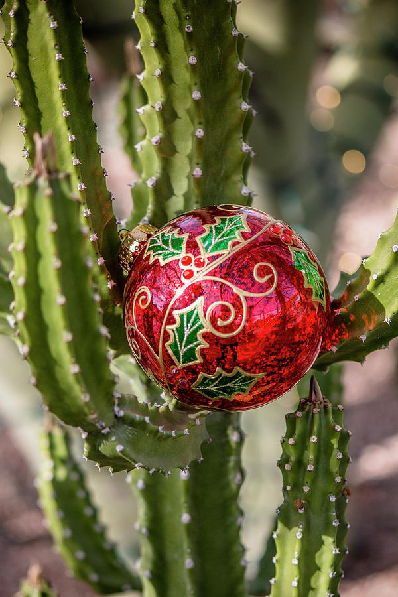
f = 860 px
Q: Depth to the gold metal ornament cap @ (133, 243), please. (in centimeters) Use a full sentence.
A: Along the camera's viewing axis, the gold metal ornament cap @ (133, 243) is 36.0 cm out.
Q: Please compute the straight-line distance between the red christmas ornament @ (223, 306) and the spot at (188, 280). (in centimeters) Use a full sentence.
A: Measured in 3D, the distance from the red christmas ornament @ (223, 306) to the spot at (188, 280) is 1.7 cm.
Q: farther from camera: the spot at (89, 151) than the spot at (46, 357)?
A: Yes
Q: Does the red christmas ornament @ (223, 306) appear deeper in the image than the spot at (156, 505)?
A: No
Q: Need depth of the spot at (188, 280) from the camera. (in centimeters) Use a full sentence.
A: Measured from the camera, the spot at (188, 280) is 31.9 cm away.
